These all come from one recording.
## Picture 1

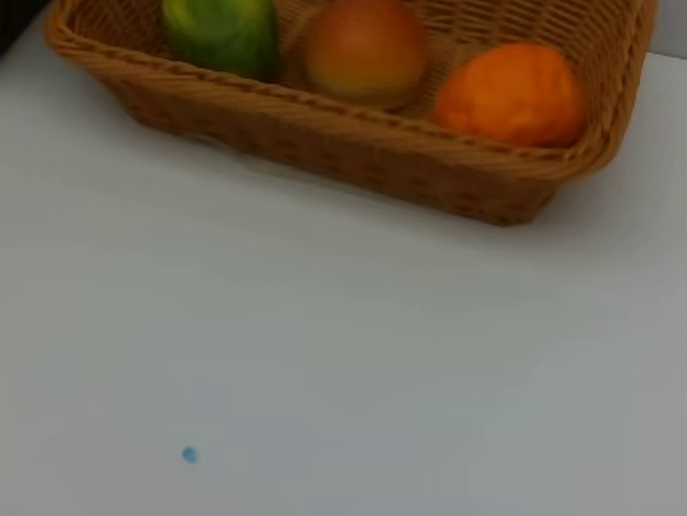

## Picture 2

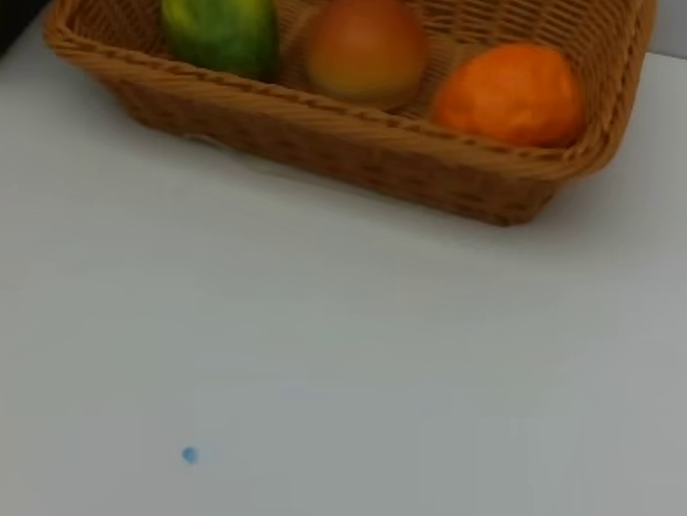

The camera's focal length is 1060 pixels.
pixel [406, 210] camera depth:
541 mm
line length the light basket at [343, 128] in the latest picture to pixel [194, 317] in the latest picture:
110 mm
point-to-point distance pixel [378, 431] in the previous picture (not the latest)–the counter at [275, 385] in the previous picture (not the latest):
49 mm
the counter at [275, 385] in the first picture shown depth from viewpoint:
460 mm
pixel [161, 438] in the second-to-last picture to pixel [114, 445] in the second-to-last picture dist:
19 mm
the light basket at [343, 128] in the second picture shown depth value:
492 mm
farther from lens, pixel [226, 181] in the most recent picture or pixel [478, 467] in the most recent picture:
Pixel [226, 181] in the most recent picture
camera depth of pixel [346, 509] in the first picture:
422 mm
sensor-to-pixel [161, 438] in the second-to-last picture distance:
438 mm
